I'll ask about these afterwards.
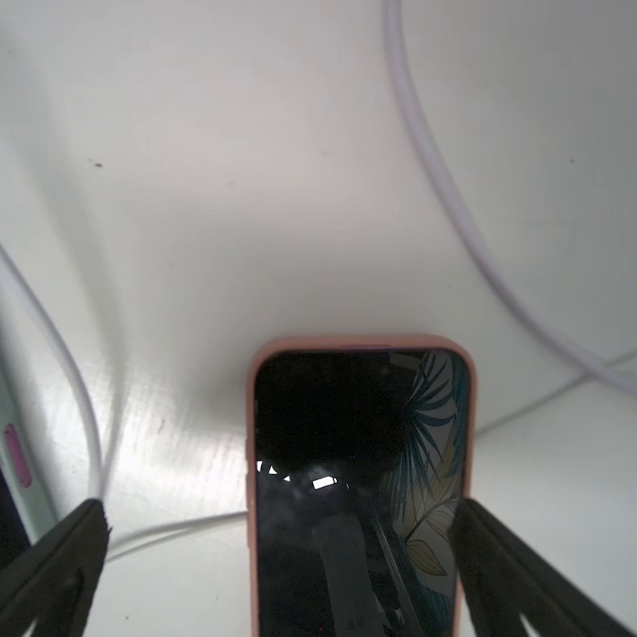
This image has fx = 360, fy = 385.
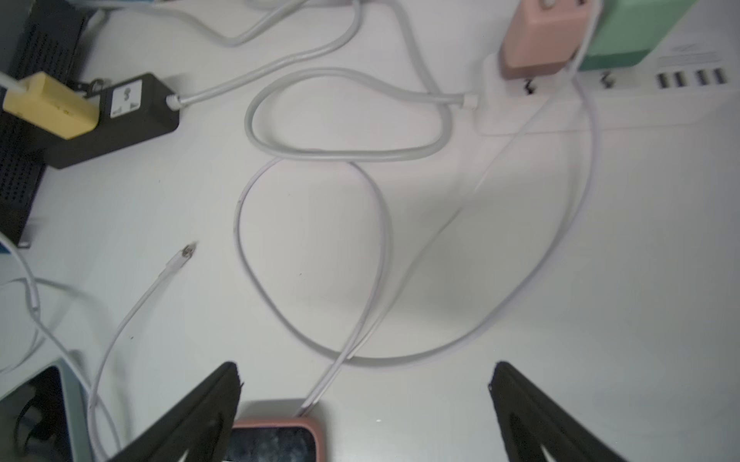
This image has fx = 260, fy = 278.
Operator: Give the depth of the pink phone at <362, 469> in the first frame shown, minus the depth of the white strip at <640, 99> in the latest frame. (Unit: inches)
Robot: -2.3 inches.
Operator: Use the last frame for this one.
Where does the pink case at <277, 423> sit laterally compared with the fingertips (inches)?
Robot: 2.3 inches to the left.
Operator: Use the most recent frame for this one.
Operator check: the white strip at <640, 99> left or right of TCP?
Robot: Right.
